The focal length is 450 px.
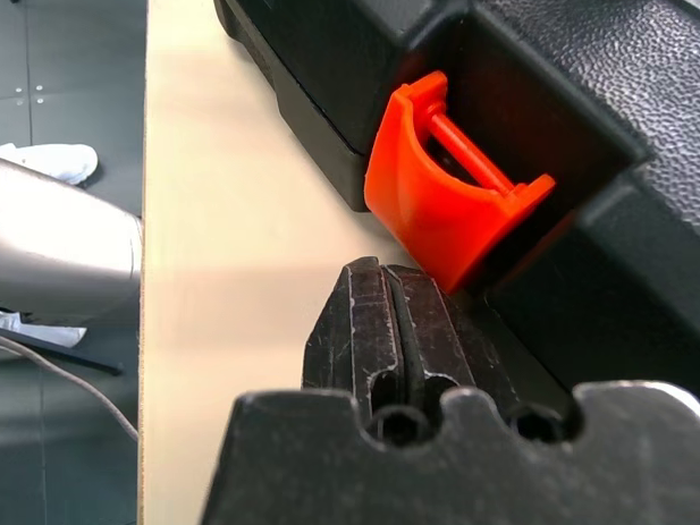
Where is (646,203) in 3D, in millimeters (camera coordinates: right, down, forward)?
(40, -8, 61)

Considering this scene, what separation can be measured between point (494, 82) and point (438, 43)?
0.037ft

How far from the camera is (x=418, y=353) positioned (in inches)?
2.60

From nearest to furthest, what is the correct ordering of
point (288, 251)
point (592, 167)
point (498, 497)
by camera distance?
point (498, 497)
point (592, 167)
point (288, 251)

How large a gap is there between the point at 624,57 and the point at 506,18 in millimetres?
19

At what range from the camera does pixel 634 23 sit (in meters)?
0.072

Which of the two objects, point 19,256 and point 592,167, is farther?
point 19,256

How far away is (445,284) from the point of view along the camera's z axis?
0.088 m

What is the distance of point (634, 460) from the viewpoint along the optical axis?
0.150 ft

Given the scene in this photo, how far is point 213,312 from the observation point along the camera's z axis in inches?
3.85

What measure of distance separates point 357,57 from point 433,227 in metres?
0.034

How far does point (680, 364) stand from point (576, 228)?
0.024m

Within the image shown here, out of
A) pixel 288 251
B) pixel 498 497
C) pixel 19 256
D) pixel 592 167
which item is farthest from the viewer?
pixel 19 256

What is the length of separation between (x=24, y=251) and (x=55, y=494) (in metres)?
0.642

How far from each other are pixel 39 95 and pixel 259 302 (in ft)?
4.029

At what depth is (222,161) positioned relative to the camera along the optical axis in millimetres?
115

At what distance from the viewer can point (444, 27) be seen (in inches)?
2.89

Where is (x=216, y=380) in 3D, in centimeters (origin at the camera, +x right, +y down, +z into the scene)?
(-2.7, 2.4, 9.1)

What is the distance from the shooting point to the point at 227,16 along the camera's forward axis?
0.125 metres

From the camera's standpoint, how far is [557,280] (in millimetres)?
72

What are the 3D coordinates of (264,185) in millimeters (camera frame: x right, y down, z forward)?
(-21, -19, 114)

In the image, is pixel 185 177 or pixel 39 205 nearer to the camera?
pixel 185 177
